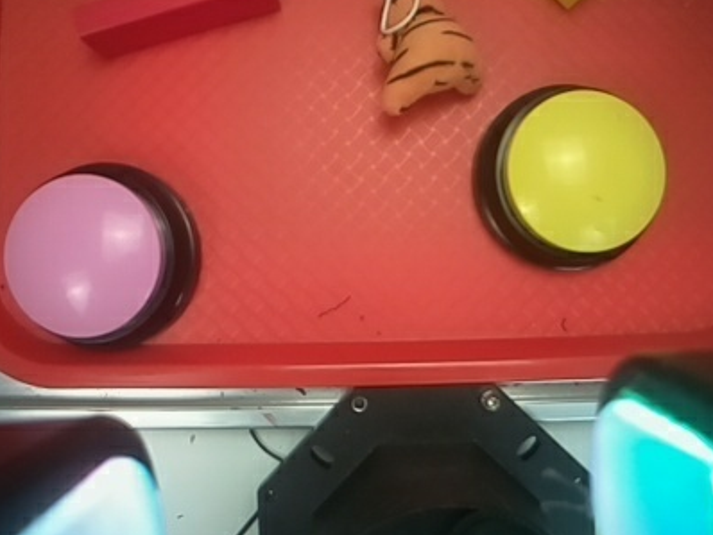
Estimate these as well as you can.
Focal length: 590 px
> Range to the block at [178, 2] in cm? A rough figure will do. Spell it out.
Twenty-six centimetres
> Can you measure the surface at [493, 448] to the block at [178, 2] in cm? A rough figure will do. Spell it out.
Twenty-five centimetres
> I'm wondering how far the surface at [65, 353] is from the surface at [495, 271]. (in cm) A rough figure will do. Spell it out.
Twenty-one centimetres
